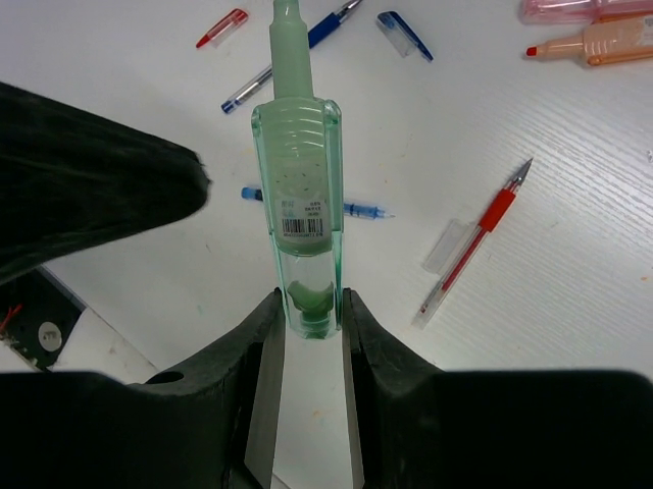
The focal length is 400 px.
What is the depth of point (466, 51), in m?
0.271
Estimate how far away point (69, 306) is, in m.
0.388
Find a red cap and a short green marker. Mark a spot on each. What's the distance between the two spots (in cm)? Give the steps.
Red cap: pixel (222, 26), depth ≈ 32.5 cm
Short green marker: pixel (303, 204), depth ≈ 12.4 cm
Difference in the image plane ≈ 18.4 cm
Depth difference = 32.5 - 12.4 = 20.1 cm
Total distance = √(difference in the image plane² + depth difference²) = √(18.4² + 20.1²) = 27.3 cm
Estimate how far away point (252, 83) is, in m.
0.320
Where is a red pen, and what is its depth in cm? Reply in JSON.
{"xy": [474, 246], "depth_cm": 27.3}
